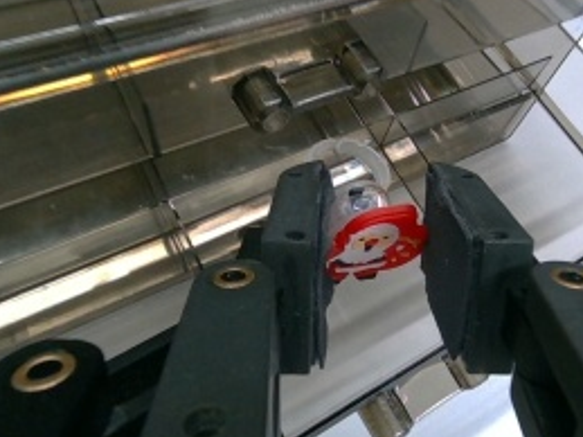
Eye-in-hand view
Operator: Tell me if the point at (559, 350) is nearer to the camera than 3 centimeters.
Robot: Nope.
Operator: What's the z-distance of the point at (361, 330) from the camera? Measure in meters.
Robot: Its depth is about 0.171 meters.
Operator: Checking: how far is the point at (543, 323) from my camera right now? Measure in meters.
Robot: Estimated at 0.065 meters.
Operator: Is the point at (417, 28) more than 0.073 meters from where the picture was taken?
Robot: Yep.
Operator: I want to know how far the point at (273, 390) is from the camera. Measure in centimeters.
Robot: The camera is 5.9 centimeters from the point at (273, 390).
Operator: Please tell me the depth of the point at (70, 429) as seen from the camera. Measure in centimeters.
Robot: Approximately 5.7 centimeters.
